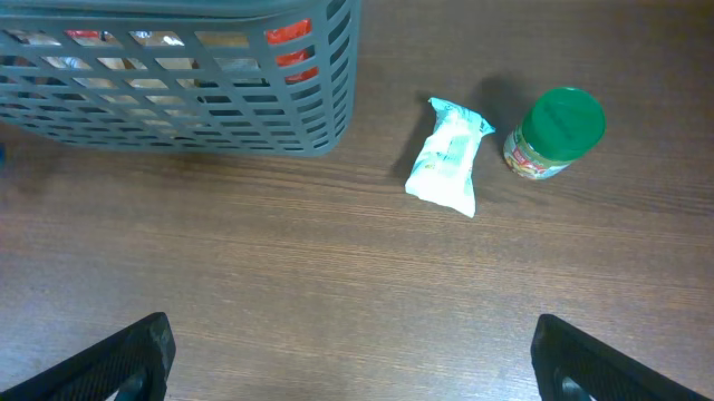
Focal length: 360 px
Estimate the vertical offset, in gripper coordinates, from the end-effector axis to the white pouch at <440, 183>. Down by 2.6 inches.
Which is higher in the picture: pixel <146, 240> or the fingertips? Pixel <146, 240>.
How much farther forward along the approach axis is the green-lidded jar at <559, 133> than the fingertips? 9.9 inches.
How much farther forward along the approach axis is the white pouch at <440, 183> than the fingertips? 10.7 inches.
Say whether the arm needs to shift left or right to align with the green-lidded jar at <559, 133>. Right.
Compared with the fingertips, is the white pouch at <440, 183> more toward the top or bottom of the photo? Top.
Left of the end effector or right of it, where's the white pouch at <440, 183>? Right.
